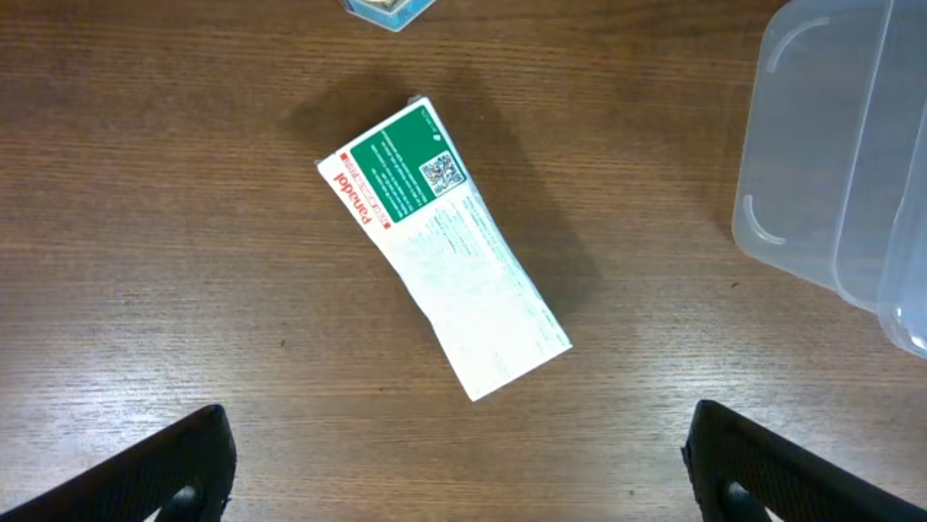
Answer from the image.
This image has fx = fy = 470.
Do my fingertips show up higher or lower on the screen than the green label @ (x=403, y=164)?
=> The fingertips are lower in the camera image.
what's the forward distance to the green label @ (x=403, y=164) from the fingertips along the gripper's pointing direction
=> 11.1 centimetres or so.
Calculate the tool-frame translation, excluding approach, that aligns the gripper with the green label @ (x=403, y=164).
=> It's 2.3 centimetres left and 2.6 centimetres up.
